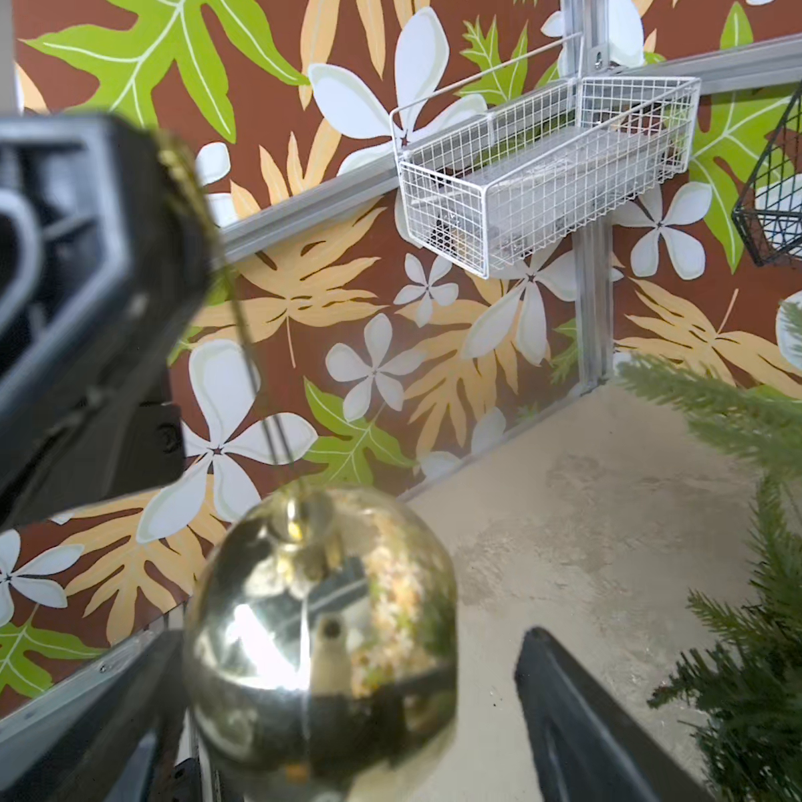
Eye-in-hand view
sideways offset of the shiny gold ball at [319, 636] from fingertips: Left by 0.5 centimeters.
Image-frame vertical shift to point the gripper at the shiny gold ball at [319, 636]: Up.
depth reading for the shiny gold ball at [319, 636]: 7.0 centimeters.
